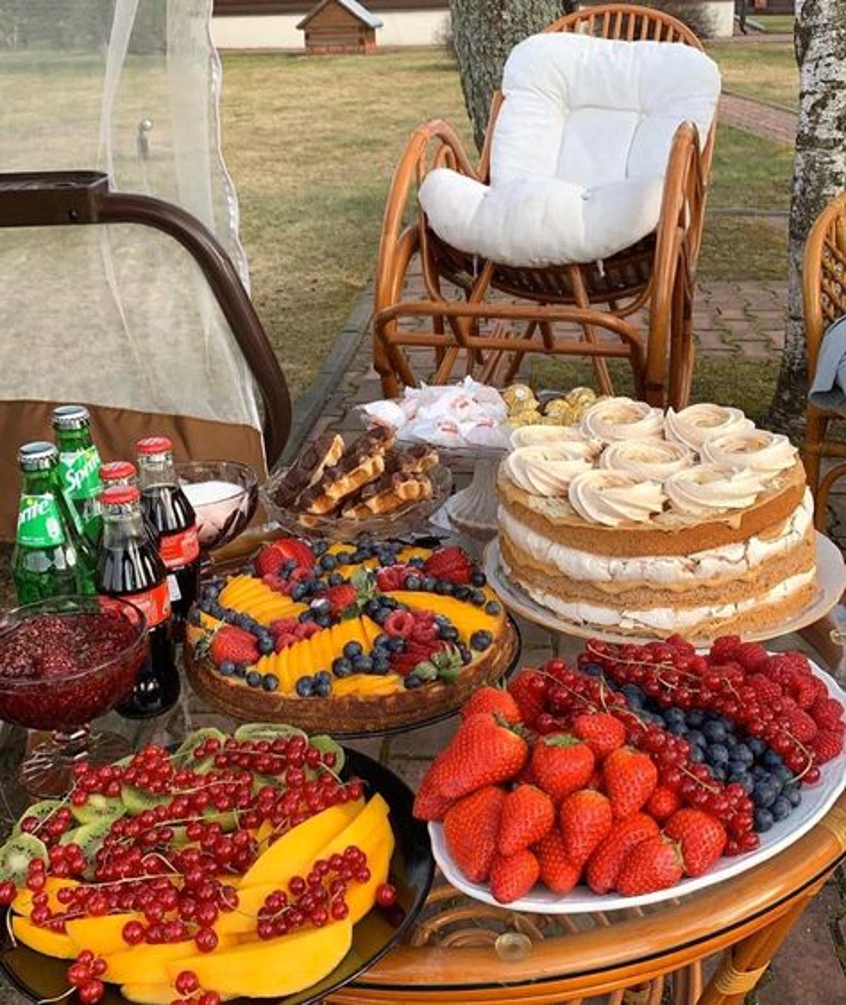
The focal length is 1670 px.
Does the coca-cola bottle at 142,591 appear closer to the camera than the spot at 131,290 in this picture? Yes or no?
yes
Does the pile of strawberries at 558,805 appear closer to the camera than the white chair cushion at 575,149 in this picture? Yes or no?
yes
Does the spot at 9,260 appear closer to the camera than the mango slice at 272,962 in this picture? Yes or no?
no
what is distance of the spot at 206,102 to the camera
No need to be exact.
~226 cm
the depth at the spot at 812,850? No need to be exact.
~122 cm
